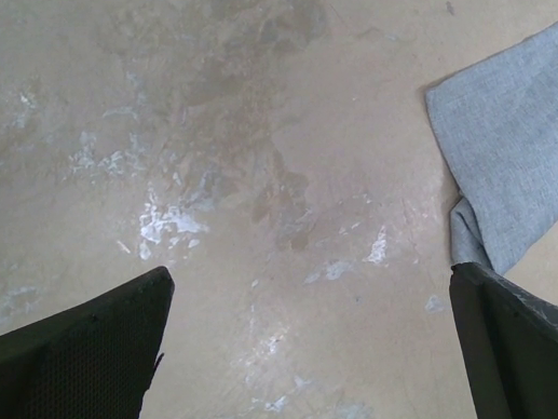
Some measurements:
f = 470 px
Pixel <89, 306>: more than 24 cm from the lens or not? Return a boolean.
False

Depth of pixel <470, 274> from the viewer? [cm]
13.7

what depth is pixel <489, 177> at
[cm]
33.6

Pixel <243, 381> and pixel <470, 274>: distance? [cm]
26.1

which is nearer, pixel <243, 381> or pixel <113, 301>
pixel <113, 301>

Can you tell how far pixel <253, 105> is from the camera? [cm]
32.5

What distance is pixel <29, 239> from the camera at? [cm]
32.2

